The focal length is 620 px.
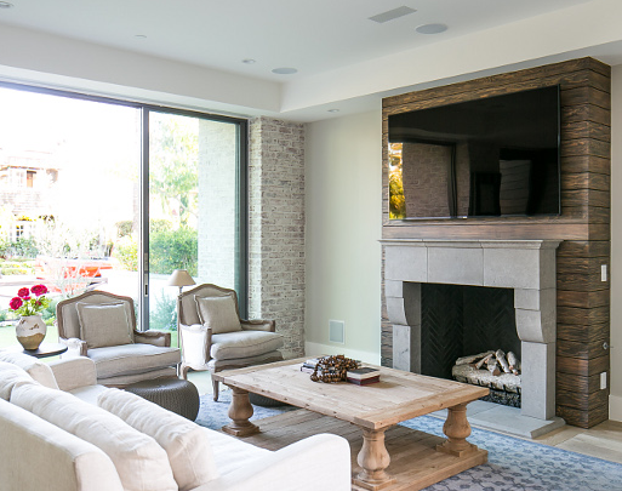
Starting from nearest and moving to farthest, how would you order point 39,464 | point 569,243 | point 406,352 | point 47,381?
point 39,464, point 47,381, point 569,243, point 406,352

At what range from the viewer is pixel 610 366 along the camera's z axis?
471 cm

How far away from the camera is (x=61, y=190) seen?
547 centimetres

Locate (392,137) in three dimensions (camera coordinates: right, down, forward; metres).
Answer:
(0.75, -0.99, 5.67)

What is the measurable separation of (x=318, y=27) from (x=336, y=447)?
343 cm

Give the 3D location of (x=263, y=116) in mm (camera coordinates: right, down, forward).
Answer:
(-512, -1389, 6674)

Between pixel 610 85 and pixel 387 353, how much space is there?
2910 millimetres

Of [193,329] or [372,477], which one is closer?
[372,477]

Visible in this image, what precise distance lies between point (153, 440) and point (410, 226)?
403 centimetres

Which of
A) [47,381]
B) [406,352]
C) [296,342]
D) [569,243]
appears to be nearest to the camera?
[47,381]

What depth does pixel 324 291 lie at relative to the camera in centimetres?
696

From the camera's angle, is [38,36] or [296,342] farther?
[296,342]

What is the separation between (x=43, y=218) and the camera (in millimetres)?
5349

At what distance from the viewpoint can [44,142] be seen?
540 cm

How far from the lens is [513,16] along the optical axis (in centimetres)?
453

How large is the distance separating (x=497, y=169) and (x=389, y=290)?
1.39 metres

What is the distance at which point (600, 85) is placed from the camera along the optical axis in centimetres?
455

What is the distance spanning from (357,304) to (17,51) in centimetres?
396

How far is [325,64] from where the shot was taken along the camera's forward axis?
18.9ft

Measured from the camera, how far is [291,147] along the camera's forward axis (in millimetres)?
6986

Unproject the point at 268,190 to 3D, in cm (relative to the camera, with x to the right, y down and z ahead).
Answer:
(-46, -60, 674)

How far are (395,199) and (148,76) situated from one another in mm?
2484
